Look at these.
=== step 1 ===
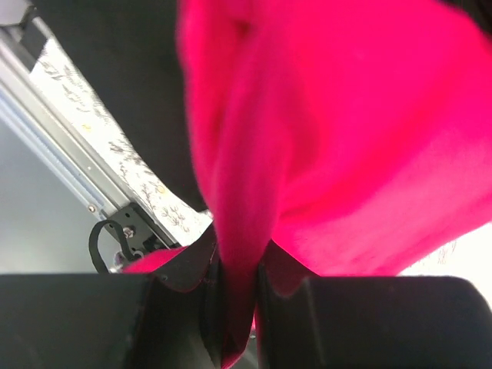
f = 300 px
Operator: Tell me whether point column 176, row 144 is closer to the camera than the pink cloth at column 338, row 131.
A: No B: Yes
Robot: A
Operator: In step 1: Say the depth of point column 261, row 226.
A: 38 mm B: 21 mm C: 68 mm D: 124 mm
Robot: D
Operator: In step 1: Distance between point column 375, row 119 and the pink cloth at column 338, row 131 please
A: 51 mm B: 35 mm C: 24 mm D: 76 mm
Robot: C
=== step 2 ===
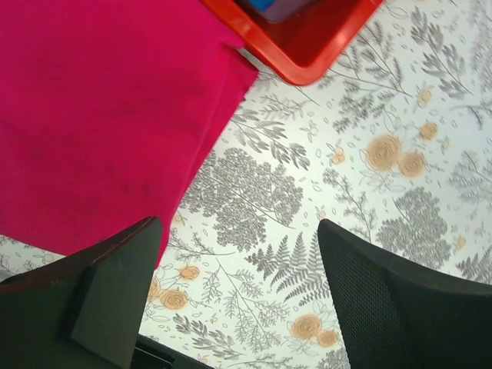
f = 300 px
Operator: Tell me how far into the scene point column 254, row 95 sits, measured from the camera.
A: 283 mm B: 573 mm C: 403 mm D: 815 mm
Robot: A
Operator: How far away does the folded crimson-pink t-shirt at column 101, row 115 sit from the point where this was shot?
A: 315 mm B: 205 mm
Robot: B
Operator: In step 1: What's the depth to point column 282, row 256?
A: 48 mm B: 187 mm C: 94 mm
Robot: C
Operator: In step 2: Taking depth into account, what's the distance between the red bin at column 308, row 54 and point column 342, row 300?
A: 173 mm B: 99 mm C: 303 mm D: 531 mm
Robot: A
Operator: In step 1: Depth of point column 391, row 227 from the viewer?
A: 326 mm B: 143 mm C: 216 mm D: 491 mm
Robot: C
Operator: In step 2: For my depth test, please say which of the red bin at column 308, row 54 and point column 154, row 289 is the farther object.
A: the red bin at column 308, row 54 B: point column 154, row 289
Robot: B
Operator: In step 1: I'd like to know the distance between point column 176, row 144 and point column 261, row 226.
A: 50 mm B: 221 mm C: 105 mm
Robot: C
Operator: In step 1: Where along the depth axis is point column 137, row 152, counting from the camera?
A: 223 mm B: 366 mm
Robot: A
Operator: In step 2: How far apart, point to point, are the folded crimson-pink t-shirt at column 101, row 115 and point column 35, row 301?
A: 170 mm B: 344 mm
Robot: A
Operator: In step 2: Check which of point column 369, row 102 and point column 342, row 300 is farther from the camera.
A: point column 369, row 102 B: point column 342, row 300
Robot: A
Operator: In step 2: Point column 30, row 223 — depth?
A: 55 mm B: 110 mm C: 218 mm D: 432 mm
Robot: C
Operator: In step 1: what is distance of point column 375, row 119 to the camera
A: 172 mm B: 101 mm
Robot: A
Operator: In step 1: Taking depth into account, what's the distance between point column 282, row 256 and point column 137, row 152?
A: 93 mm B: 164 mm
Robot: B
